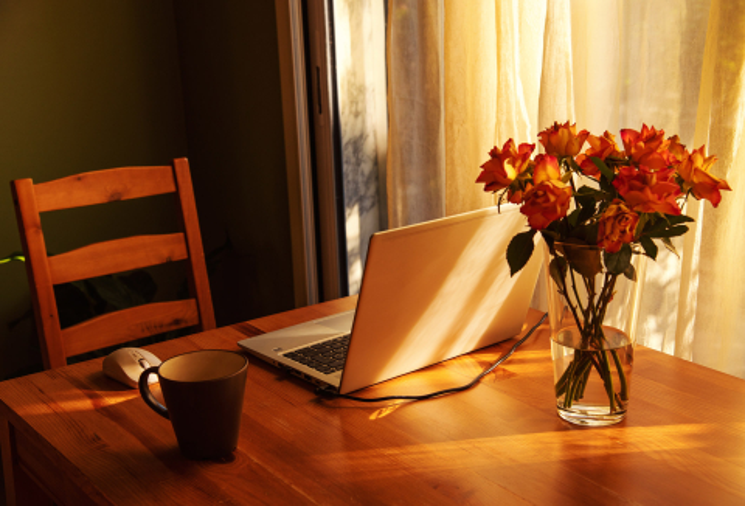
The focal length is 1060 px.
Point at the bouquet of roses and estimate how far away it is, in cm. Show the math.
Location: (598, 219)
Edge pixels: (564, 399), (626, 129)
Apparent size = sqrt((626 - 564)**2 + (399 - 129)**2) = 277 px
Physical size ~ 29.7 cm
Depth = focal length * physical size / apparent size = 1060 * 29.7 / 277 = 113.7 cm
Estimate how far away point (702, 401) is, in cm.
122.7
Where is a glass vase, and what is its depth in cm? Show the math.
Location: (592, 332)
Edge pixels: (589, 246), (595, 424)
Apparent size = sqrt((595 - 589)**2 + (424 - 246)**2) = 178 px
Physical size ~ 19.9 cm
Depth = focal length * physical size / apparent size = 1060 * 19.9 / 178 = 118.5 cm
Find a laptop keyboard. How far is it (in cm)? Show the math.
Location: (323, 354)
Edge pixels: (284, 356), (348, 350)
Apparent size = sqrt((348 - 284)**2 + (356 - 350)**2) = 64 px
Physical size ~ 8.2 cm
Depth = focal length * physical size / apparent size = 1060 * 8.2 / 64 = 135.8 cm
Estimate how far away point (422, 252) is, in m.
1.209
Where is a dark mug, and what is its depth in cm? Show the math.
Location: (200, 399)
Edge pixels: (191, 353), (213, 457)
Apparent size = sqrt((213 - 191)**2 + (457 - 353)**2) = 106 px
Physical size ~ 11.2 cm
Depth = focal length * physical size / apparent size = 1060 * 11.2 / 106 = 112.0 cm
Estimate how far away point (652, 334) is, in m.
1.545
